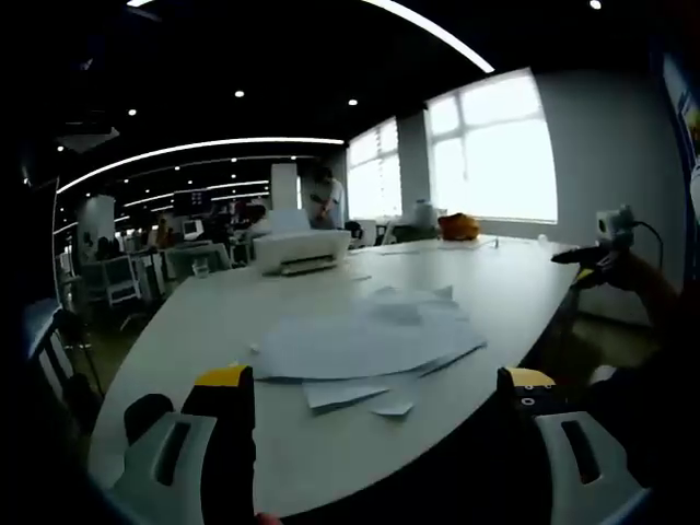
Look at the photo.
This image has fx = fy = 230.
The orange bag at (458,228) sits 165.6 cm from the camera.
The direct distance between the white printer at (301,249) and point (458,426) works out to 89.3 cm.
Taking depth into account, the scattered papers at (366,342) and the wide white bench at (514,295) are 41.2 cm apart.
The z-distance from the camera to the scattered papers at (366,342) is 36.8 cm.
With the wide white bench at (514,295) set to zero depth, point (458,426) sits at -33.3 cm.
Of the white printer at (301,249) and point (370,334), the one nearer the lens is point (370,334).
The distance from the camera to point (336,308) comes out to 52.4 cm.
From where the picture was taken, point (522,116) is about 168.0 cm away.
